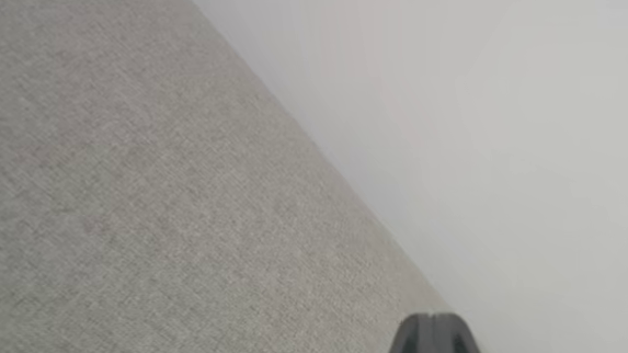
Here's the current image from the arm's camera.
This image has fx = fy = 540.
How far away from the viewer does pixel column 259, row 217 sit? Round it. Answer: about 31 cm
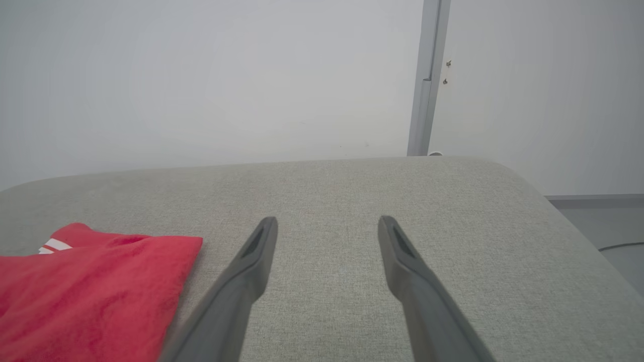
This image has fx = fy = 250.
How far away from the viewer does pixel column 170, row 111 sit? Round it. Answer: about 61 cm
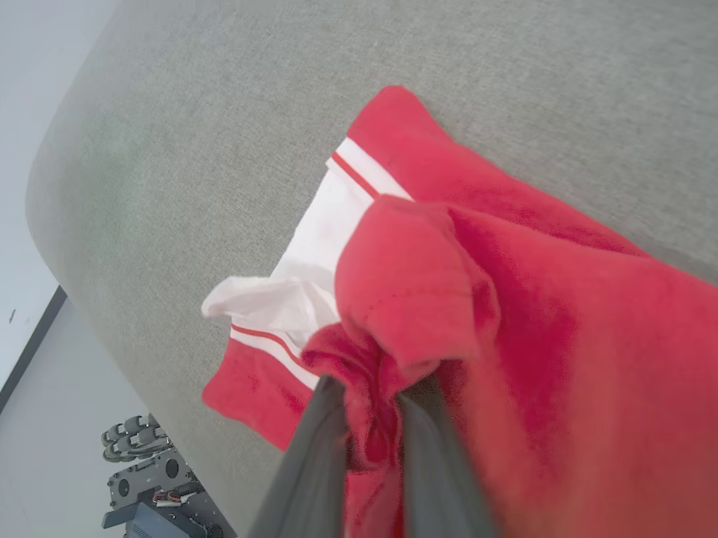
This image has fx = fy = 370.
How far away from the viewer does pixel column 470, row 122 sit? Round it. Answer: about 18 cm
